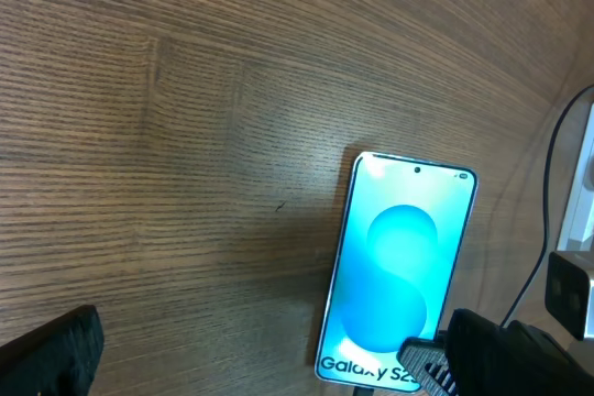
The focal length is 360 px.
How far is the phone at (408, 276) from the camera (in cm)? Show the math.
Actual size ~ 6.8 cm
Opposite edges: (335, 262), (449, 284)
Size in the image = sqrt((449 - 335)**2 + (284 - 262)**2) = 116 px
Distance = focal length * actual size / size in the image = 360 * 6.8 / 116 = 21.1 cm
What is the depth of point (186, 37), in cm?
13.6
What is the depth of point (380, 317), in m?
0.214
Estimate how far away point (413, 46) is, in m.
0.211
